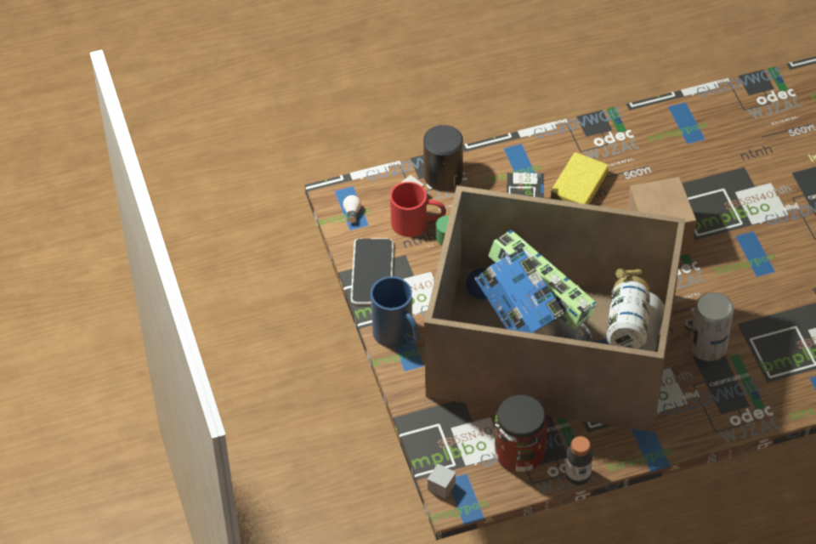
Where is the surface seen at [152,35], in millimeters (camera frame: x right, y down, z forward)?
(-614, -569, 5417)

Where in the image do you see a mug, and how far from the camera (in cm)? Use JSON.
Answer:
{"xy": [411, 209], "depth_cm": 408.1}

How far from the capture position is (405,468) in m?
4.657

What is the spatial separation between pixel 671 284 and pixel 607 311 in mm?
257

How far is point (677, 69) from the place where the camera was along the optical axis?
532.5 centimetres

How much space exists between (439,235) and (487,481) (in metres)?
0.518

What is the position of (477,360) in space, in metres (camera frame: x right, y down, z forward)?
(0.117, 0.150, 3.810)

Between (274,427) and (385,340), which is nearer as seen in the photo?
(385,340)

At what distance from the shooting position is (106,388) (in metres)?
4.791

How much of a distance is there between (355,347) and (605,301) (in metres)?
0.936

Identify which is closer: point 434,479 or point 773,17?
point 434,479

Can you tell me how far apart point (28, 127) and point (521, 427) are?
193.8 cm

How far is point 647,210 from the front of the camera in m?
4.048

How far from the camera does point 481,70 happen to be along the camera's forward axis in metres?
5.331

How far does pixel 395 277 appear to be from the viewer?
3.944 meters

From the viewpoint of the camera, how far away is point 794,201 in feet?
13.721

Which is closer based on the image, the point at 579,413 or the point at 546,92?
the point at 579,413

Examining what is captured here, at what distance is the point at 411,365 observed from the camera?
13.019 ft

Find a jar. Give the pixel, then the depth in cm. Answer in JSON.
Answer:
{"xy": [629, 313], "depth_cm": 379.6}
